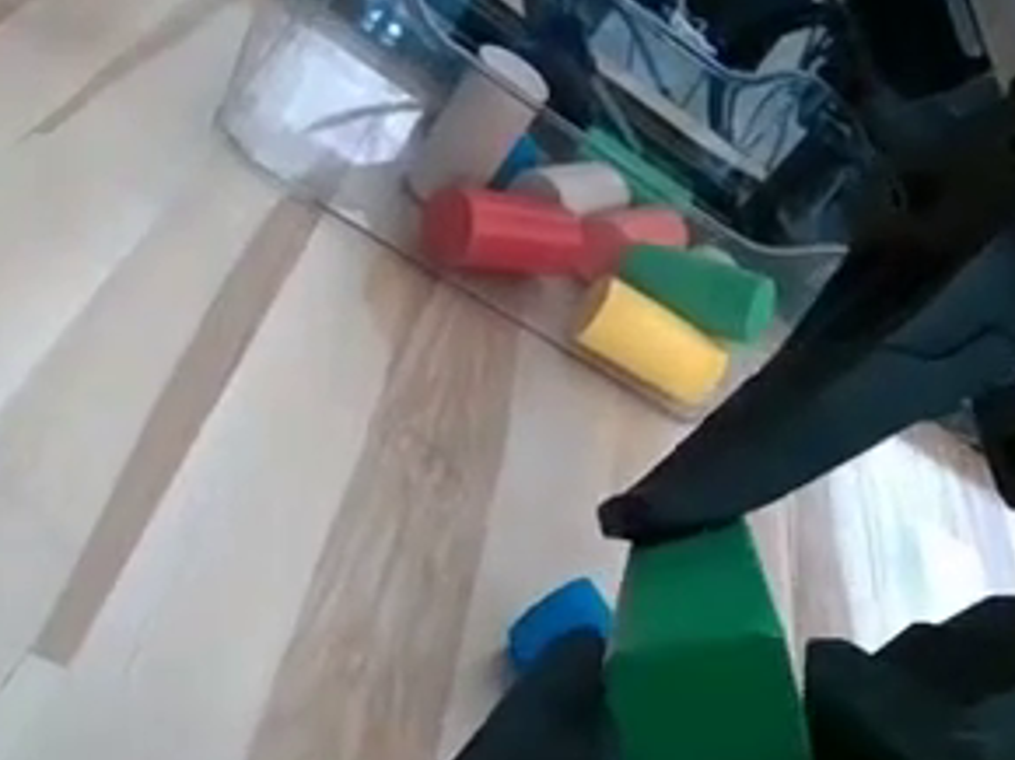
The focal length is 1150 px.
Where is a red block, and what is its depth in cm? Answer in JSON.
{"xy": [495, 232], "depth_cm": 43.3}
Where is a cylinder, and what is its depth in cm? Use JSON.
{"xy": [477, 127], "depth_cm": 42.6}
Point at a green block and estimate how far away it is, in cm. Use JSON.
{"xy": [705, 698], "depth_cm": 9.0}
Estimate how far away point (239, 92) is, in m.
0.423
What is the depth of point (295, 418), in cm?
34.1
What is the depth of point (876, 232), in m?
0.170
